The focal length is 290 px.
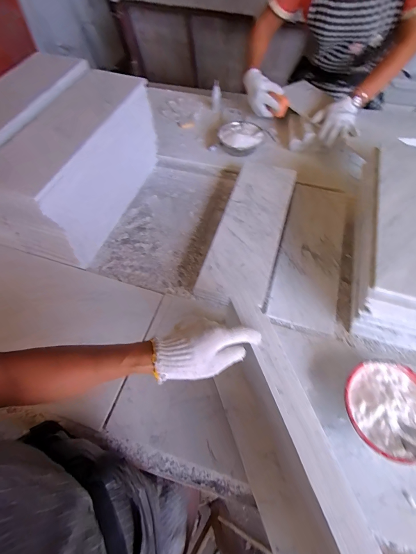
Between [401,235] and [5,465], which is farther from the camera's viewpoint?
[401,235]

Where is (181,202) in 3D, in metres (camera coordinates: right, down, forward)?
(-0.081, -0.227, 0.871)

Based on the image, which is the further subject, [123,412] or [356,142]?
[356,142]

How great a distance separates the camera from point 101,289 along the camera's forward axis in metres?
0.686

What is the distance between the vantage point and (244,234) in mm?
721

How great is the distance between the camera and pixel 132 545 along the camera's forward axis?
1.207ft

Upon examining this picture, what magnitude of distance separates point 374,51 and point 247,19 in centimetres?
116.2

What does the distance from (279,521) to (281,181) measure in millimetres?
772

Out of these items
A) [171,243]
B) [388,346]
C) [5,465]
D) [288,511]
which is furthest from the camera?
[171,243]

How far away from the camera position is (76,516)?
0.286 metres

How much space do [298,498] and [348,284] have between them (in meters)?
0.479

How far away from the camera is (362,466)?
0.508 m

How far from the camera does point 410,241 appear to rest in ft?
1.854

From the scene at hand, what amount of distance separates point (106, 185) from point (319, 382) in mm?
695

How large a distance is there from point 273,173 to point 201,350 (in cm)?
65.3

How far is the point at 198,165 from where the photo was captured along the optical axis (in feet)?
3.199

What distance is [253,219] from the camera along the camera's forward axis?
753mm

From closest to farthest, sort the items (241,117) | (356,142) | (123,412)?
(123,412), (356,142), (241,117)

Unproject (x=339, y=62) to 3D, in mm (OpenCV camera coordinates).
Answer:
(464, -753, 1003)

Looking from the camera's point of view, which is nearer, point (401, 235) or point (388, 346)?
point (401, 235)

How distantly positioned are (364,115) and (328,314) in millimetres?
762

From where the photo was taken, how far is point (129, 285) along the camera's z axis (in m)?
0.695

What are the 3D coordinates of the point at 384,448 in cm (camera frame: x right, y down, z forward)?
(29.9, 29.0, 48.3)
